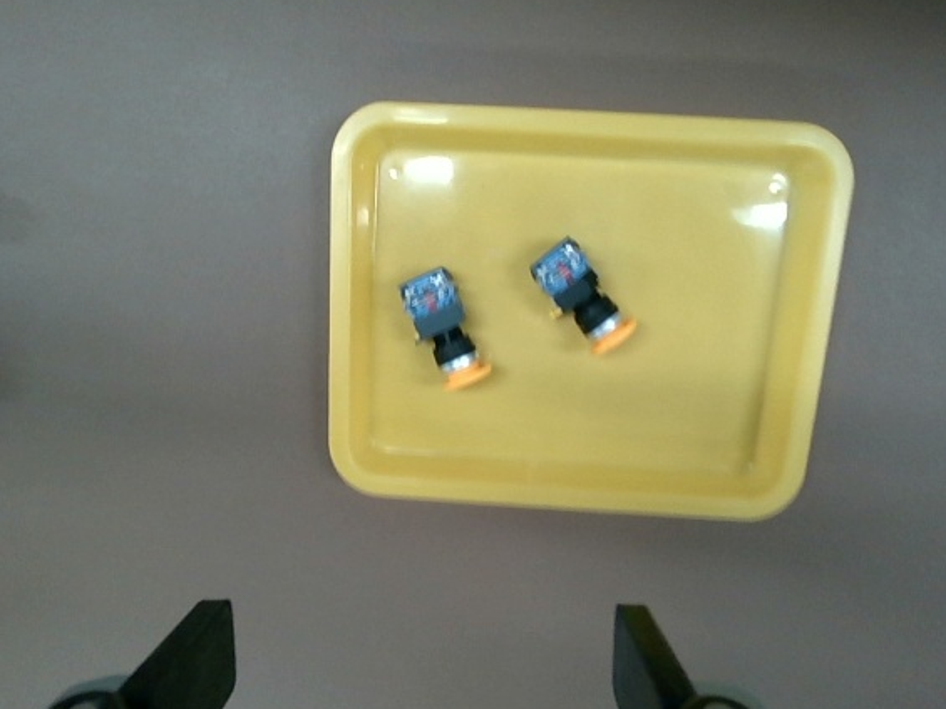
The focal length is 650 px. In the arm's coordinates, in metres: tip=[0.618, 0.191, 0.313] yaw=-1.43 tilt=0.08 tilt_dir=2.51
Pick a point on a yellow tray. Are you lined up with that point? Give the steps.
Yellow tray: at (705, 220)
Spot straight below the gripper: (479, 388)
Offset right in the image ~ 0.156 m
Offset up in the image ~ 0.117 m
Image right, in the arm's axes = (cos(yaw), sin(yaw)) = (cos(-1.43), sin(-1.43)) = (0.140, -0.990)
Image up, in the arm's axes = (-sin(yaw), cos(yaw)) = (0.990, 0.140)
Move = offset right * image right + offset up * image up = 0.156 * (0.140, -0.990) + 0.117 * (0.990, 0.140) = (0.138, -0.138) m
New position = tip + move = (0.618, 0.191) + (0.138, -0.138) = (0.756, 0.053) m
Length of the move = sqrt(0.138**2 + (-0.138)**2) = 0.195 m
Lined up (within 0.02 m)? 0.195 >= 0.02, so no
